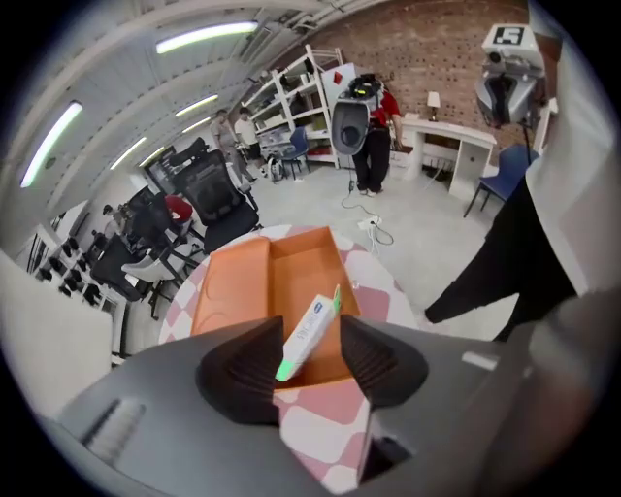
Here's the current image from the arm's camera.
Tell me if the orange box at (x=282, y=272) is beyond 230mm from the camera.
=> Yes
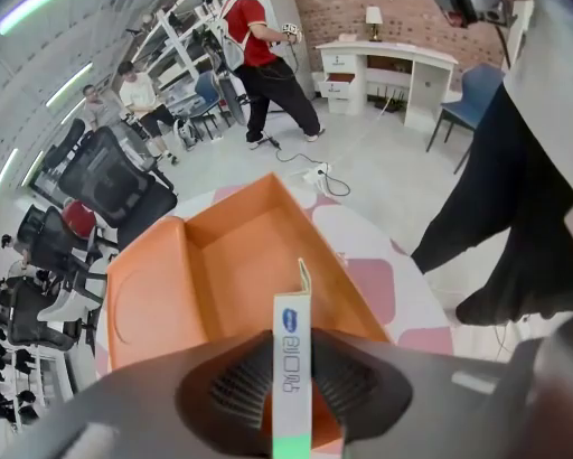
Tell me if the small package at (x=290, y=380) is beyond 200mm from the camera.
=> No
